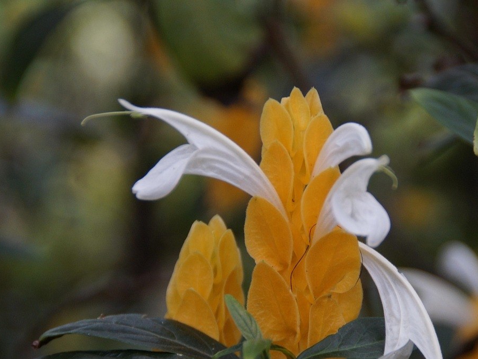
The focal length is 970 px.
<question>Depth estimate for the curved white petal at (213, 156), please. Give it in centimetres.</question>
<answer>25 centimetres</answer>
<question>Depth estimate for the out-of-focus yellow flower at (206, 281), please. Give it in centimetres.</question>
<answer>27 centimetres</answer>
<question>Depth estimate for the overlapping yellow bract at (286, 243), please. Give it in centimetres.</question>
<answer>25 centimetres</answer>
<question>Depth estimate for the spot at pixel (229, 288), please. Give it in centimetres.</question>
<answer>27 centimetres</answer>
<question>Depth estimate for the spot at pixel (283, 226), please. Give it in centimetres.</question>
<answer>25 centimetres</answer>
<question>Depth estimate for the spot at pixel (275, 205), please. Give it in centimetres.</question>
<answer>25 centimetres</answer>
